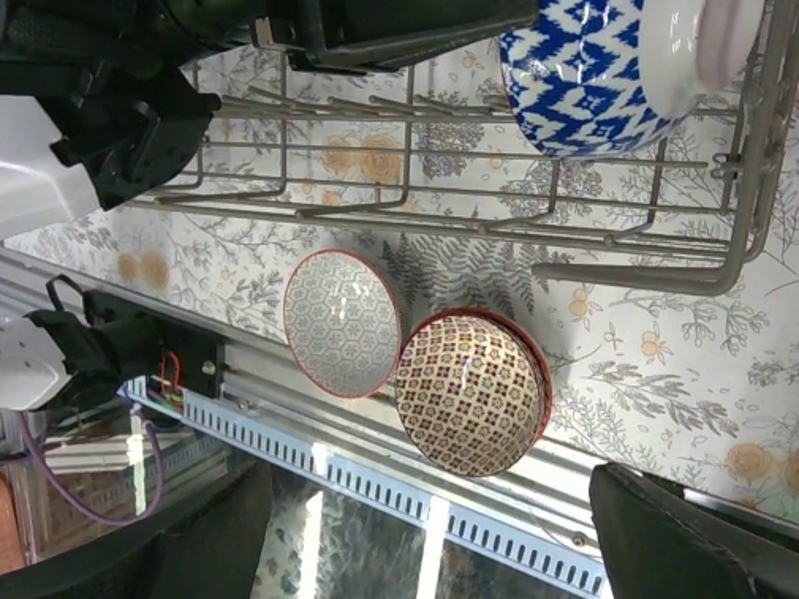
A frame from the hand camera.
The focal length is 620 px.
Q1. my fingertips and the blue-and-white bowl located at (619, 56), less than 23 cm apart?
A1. yes

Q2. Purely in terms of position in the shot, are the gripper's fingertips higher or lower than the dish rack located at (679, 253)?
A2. lower

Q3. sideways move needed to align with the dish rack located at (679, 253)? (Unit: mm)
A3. right: 167 mm

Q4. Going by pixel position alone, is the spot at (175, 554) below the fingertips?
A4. yes

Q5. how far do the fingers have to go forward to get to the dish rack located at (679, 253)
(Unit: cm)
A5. 24.0 cm

